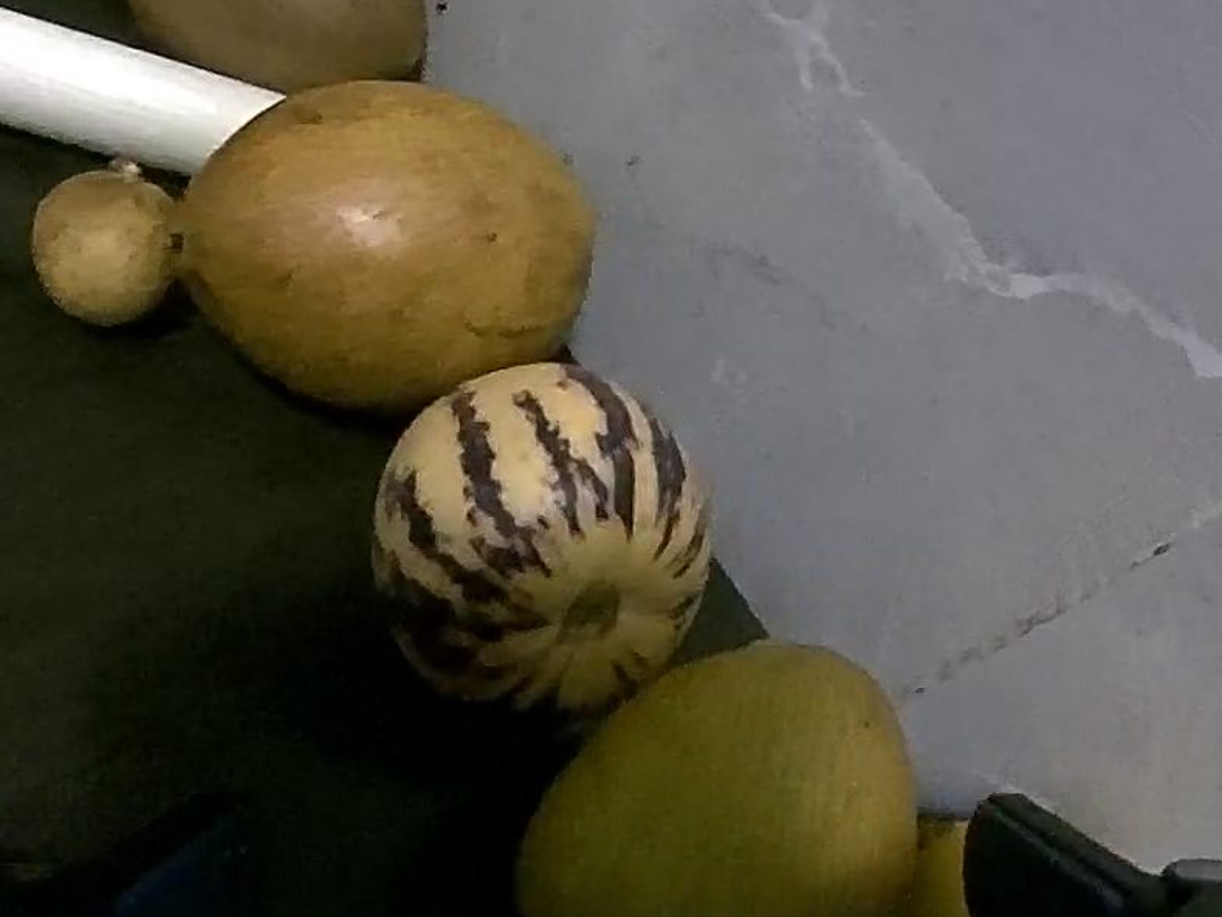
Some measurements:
- Which object lies further away from the lens, the brown oval fruit at [386, 245] or the greenish-yellow fruit at [716, 849]? Answer in a sentence.
- The farther one is the brown oval fruit.
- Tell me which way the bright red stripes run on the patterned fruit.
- The stripes are dark purple-brown, not red.
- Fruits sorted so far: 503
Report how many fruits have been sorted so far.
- 503 fruits
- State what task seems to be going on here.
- A gripper seems to be moving in to pick up or sort pieces of fruit.
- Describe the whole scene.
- Several yellowish and brownish fruits, one with dark stripes, lie in a rough diagonal line along the edge of a dark surface. A grey surface with pale veins fills the right side, and a white rod-like object enters at the upper left. Dark gripper parts show at the bottom edge.
- How far back from the lens is the small round brown fruit at [104, 245]? (in centimeters) No need to be exact. Answer in a sentence.
- The small round brown fruit at [104, 245] sits about 17 cm away.
- Measured side to side, is the striped melon at [541, 555] larger than 3.1 cm? Return a boolean.
- true
